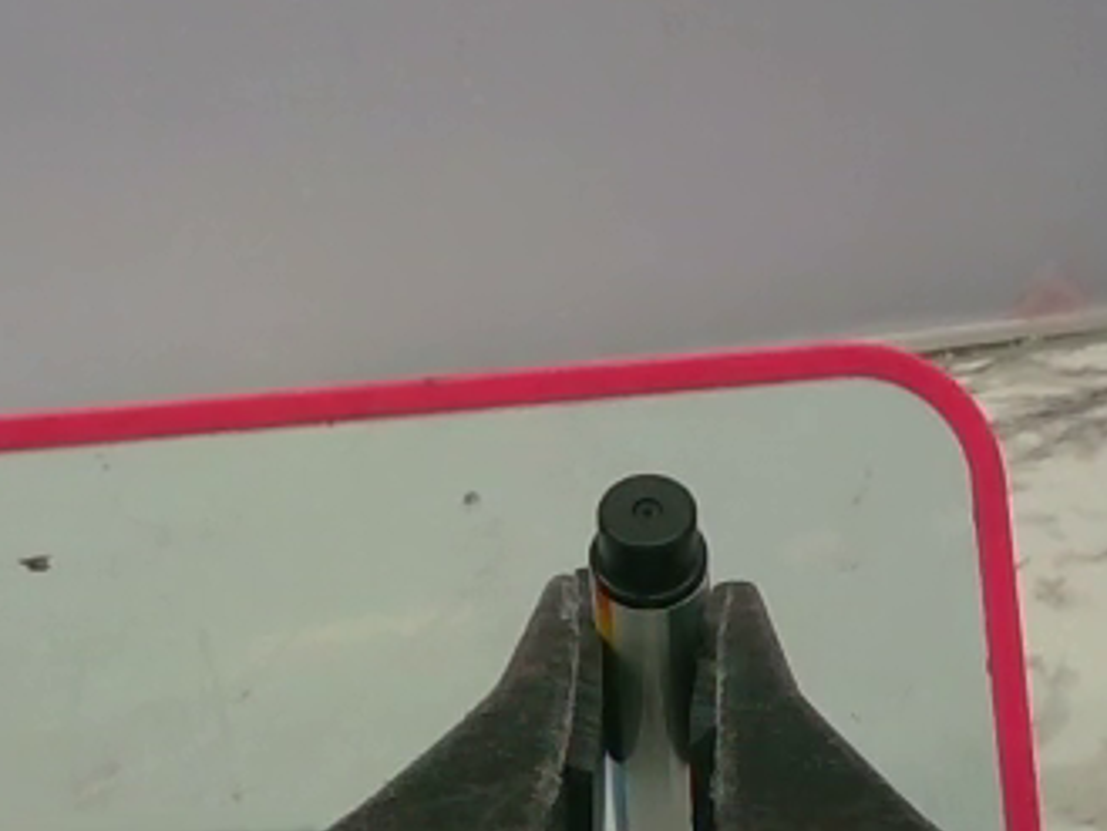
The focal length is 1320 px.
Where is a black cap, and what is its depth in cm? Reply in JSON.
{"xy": [644, 553], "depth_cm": 12.1}
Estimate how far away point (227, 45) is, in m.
0.541
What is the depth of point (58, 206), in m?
0.570
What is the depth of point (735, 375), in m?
0.221
